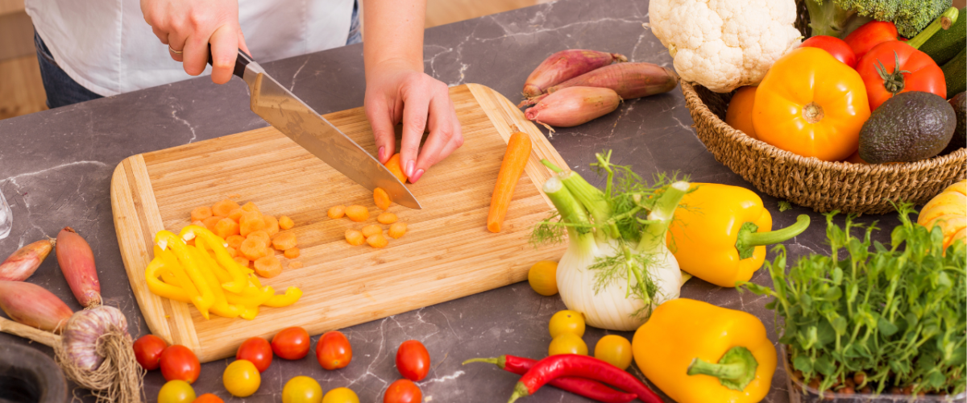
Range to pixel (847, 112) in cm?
Around 79.7 cm.
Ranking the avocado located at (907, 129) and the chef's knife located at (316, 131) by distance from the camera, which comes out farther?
The chef's knife is farther.
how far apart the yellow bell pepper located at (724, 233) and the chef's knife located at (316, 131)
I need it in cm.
Best guess: 40.1 cm.
